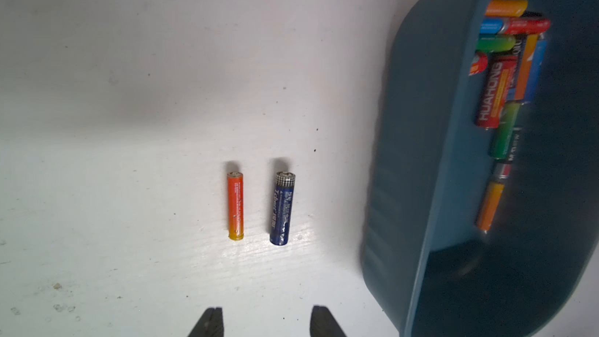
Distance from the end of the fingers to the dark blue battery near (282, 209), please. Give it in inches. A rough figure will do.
Approximately 3 inches
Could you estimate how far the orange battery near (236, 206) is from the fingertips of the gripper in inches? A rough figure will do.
Approximately 3 inches
